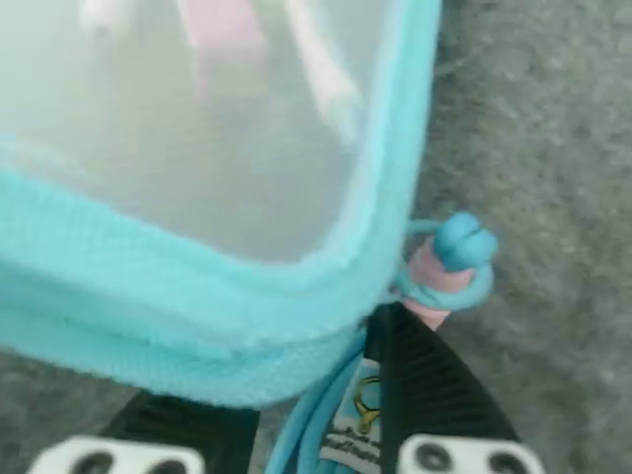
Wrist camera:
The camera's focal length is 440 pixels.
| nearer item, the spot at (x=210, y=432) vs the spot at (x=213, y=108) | spot at (x=210, y=432) |
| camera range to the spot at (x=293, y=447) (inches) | 4.5 |
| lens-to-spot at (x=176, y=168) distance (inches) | 5.3 |
